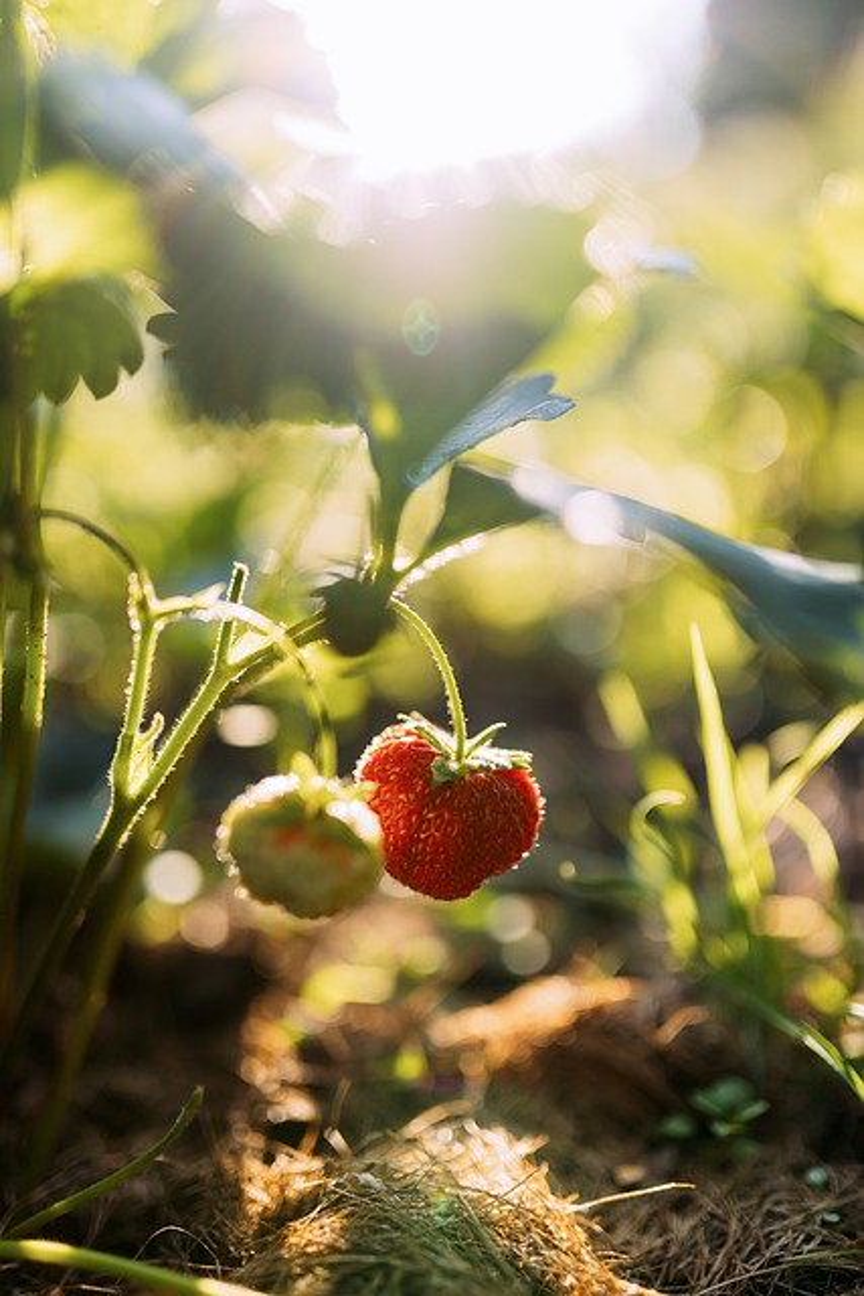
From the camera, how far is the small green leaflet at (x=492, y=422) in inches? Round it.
11 inches
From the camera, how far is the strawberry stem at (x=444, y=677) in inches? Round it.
11 inches
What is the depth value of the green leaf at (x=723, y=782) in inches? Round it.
14 inches
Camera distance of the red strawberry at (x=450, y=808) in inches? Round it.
11 inches
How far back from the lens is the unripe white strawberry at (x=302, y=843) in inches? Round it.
11 inches
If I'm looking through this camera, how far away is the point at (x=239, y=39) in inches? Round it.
13 inches
